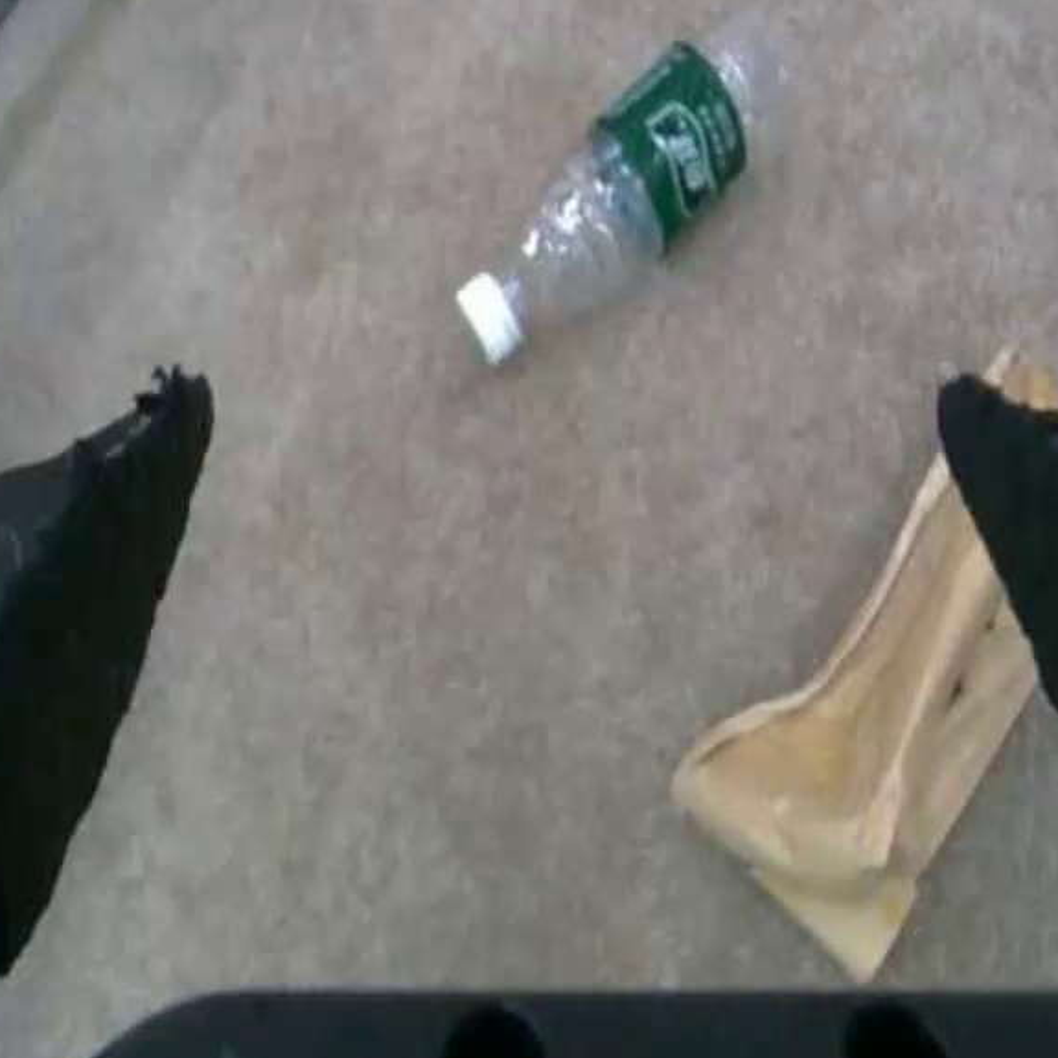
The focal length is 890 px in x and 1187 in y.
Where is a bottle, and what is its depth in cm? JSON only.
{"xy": [698, 120], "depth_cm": 40.8}
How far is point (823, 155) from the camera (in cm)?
45.2
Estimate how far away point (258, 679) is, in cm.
40.4
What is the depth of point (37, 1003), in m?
0.364
